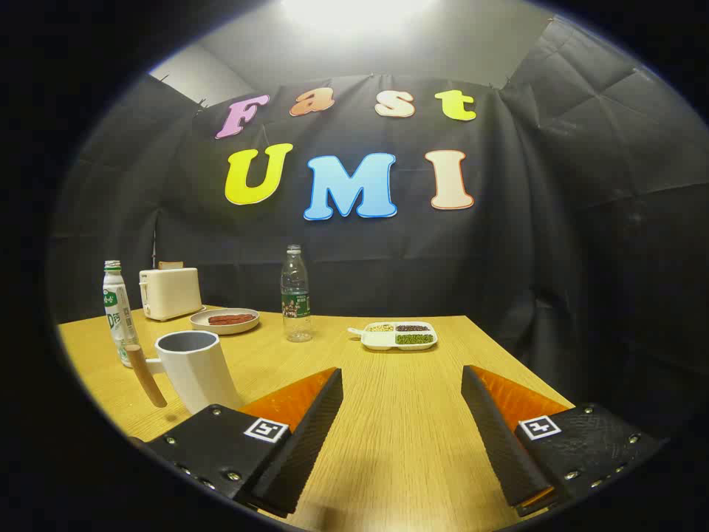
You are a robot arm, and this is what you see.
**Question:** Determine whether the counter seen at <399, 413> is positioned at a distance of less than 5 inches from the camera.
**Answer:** No

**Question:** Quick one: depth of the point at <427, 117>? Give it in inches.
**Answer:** Roughly 30.6 inches

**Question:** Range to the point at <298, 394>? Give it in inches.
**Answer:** Roughly 4.3 inches

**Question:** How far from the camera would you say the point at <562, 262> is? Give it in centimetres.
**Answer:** Roughly 52.7 centimetres

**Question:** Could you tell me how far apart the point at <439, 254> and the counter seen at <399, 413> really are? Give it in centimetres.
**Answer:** Roughly 64.4 centimetres

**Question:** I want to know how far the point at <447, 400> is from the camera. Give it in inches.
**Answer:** Roughly 9.3 inches

